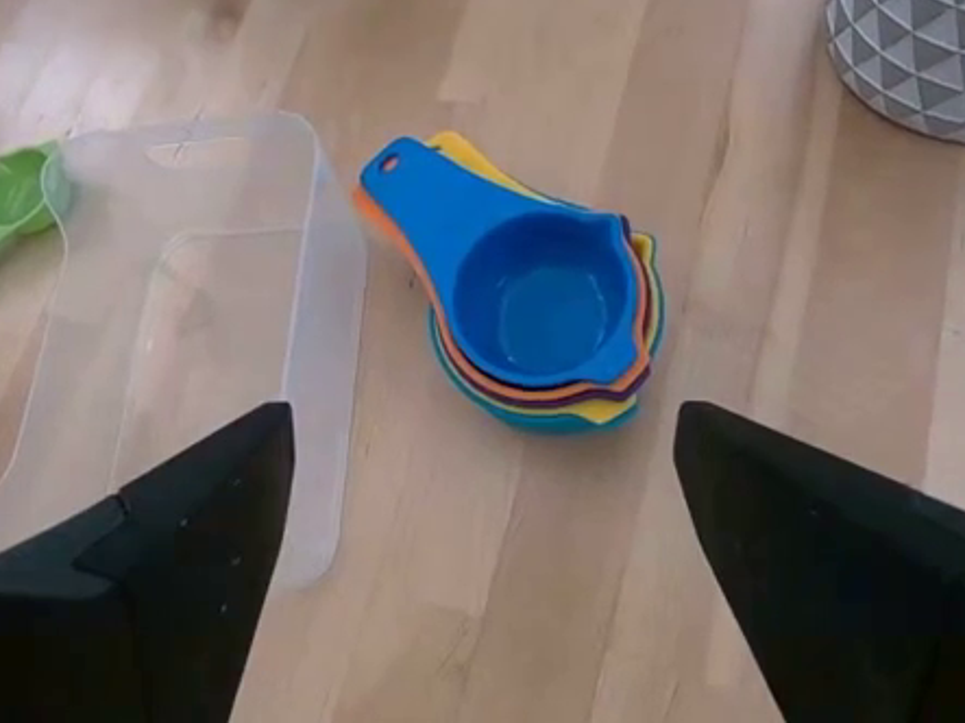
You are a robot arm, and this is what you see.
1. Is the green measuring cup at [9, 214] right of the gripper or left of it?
left
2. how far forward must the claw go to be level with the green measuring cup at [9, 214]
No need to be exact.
31 cm
